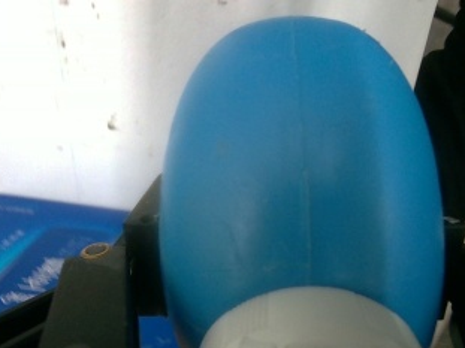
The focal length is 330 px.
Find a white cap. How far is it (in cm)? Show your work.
Location: (311, 321)
Edges: (214, 322), (404, 322)
Span in pixels = 404 − 214 = 190 px
Physical span ≈ 3.3 cm
Depth = focal length × physical span / span in pixels = 330 × 3.3 / 190 = 5.7 cm
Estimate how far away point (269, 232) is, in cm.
6.3
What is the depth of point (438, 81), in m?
0.39
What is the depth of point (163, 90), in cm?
27.9
